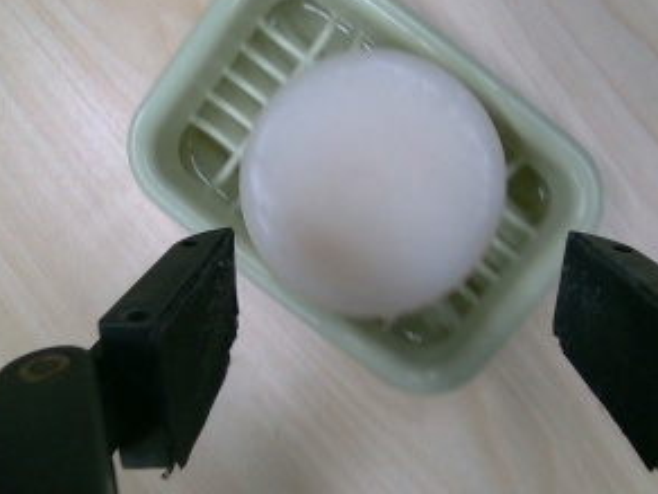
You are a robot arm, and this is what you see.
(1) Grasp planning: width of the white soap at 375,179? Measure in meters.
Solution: 0.062
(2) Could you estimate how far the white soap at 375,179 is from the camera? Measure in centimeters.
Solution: 11.1
